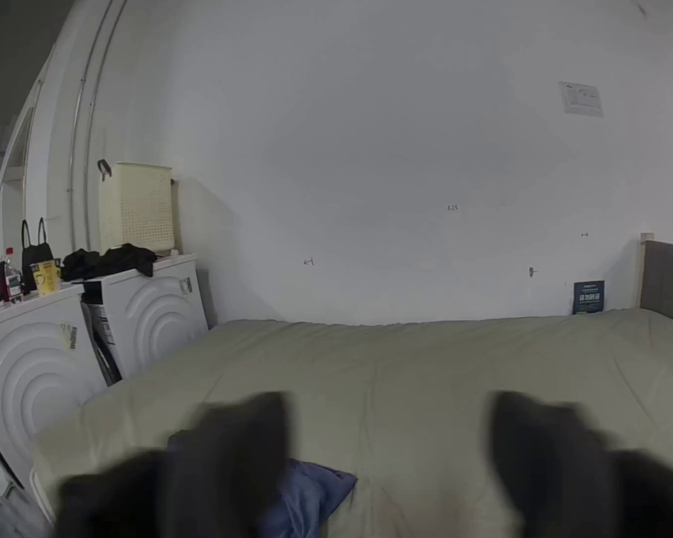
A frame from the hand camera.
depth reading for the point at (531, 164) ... 91.1 centimetres
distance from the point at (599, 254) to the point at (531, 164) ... 52.7 centimetres
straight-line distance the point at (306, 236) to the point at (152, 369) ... 84.5 centimetres
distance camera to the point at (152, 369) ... 83.3 centimetres
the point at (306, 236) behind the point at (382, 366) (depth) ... 49.6 centimetres
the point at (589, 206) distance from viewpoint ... 84.6 centimetres
